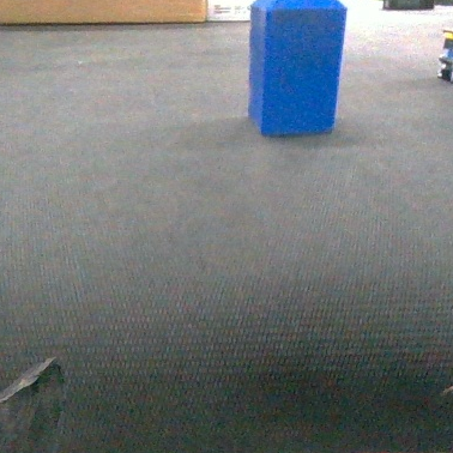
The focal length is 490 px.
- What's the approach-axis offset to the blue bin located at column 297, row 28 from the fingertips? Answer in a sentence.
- The axial distance from the jaws to the blue bin located at column 297, row 28 is 8.5 inches.
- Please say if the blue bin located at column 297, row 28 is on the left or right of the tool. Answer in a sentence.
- With the gripper as reference, the blue bin located at column 297, row 28 sits to the right.
